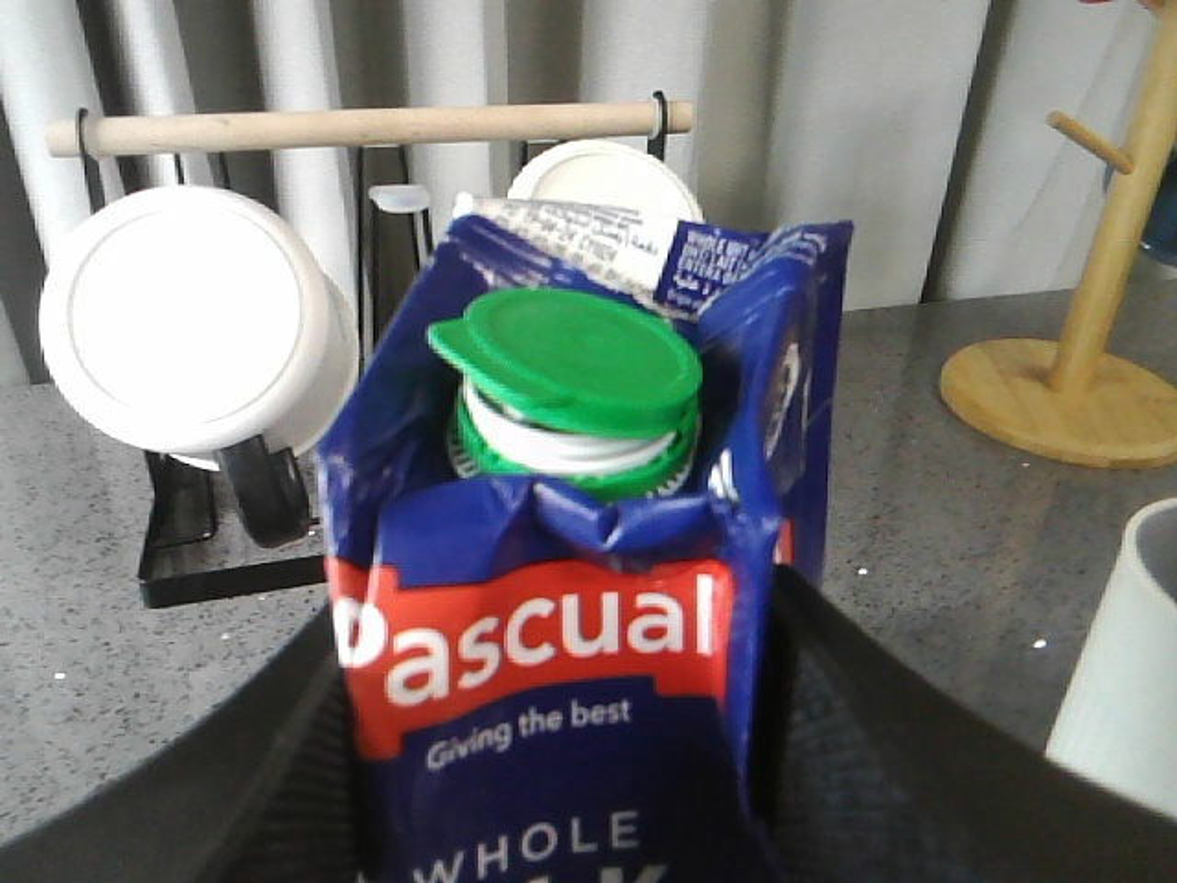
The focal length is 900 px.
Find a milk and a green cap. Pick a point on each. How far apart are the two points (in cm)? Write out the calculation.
Milk: at (589, 550), depth: about 8.7 cm
Green cap: at (565, 354), depth: about 9.6 cm
Gap in the image plane: about 2.0 cm
Depth gap = 9.6 - 8.7 = 0.9 cm
Total distance = sqrt(gap in the image plane^2 + depth gap^2) = sqrt(2.0^2 + 0.9^2) = 2.2 cm
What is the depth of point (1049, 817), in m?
0.065
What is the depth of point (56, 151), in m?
0.325
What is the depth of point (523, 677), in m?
0.089
